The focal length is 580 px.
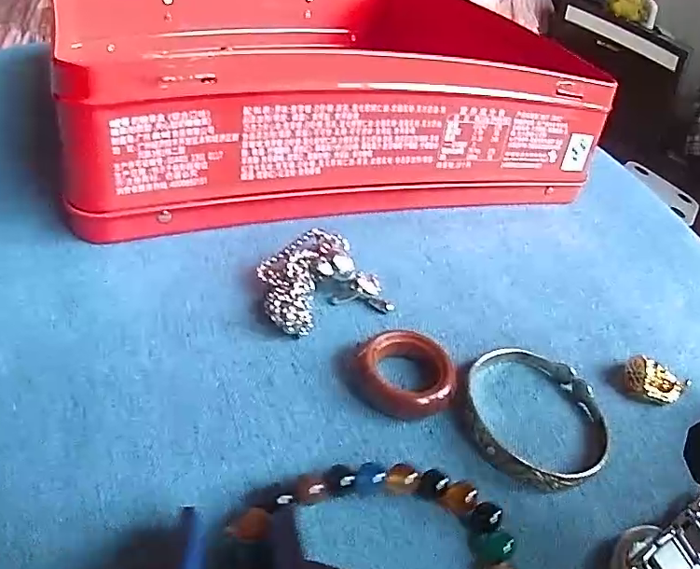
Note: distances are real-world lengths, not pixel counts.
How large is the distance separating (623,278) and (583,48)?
205.9cm

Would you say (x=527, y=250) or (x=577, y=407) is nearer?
(x=577, y=407)

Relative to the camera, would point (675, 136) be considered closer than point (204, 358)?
No

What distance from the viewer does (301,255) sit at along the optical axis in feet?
0.593

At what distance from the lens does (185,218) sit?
0.200 metres

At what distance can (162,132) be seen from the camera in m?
0.175

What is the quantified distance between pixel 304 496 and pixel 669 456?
123 millimetres

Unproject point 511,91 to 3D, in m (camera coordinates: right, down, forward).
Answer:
(0.069, -0.080, 0.222)

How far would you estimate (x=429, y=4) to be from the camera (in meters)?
0.373

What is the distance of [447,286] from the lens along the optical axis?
20.5cm

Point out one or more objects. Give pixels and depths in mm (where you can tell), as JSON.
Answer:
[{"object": "silver chain", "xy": [310, 284]}, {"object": "open red tin box", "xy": [329, 153], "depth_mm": 208}, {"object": "gold brooch", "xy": [651, 381], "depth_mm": 180}, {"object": "reddish ring", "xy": [408, 374]}, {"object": "silver bangle", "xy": [539, 419]}, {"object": "bead bracelet", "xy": [478, 535]}]

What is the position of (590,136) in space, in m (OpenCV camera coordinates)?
(0.120, -0.075, 0.259)

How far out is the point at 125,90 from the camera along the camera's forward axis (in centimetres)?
16.0

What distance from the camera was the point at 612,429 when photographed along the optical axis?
166 millimetres

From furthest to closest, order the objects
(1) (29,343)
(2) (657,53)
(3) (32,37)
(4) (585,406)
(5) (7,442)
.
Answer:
(2) (657,53)
(3) (32,37)
(4) (585,406)
(1) (29,343)
(5) (7,442)

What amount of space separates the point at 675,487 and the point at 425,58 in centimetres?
16.6

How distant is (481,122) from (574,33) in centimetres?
208.0

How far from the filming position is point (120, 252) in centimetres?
18.9
